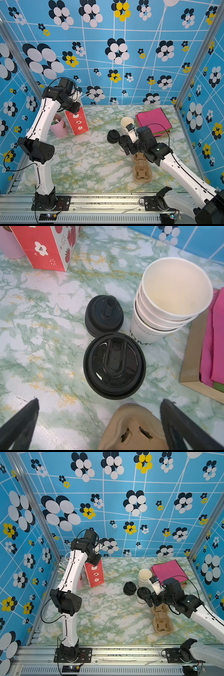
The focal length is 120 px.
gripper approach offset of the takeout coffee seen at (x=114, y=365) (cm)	6.7
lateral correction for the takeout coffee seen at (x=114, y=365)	right
